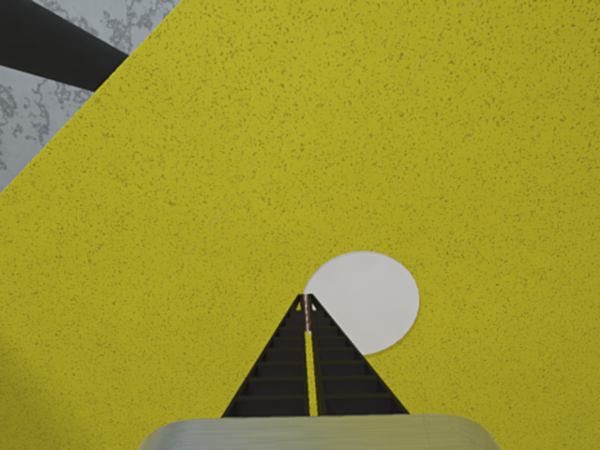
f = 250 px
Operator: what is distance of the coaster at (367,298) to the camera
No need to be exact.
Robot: Somewhere near 8 inches.
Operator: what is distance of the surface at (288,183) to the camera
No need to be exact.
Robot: Somewhere near 7 inches.
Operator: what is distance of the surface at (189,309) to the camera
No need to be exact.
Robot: Somewhere near 8 inches.
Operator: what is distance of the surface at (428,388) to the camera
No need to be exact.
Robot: Somewhere near 9 inches.
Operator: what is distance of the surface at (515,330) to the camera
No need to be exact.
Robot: Somewhere near 9 inches.
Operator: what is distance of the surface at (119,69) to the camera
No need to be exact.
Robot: Somewhere near 6 inches.
